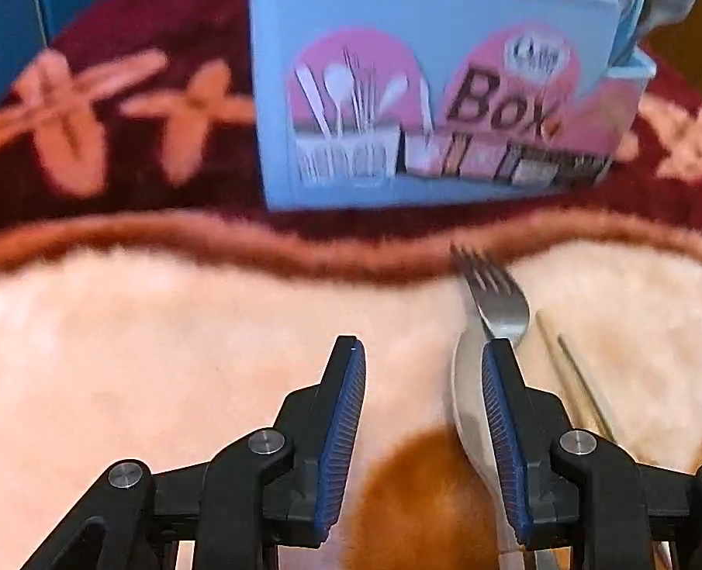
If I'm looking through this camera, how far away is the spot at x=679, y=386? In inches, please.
6.2 in
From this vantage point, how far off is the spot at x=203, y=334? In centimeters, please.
16.8 cm
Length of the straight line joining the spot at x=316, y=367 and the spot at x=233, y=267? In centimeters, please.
5.4 cm
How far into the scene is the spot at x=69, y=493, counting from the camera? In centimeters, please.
12.9 cm
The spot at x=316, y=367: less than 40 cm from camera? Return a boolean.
true
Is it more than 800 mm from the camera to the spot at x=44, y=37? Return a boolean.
false
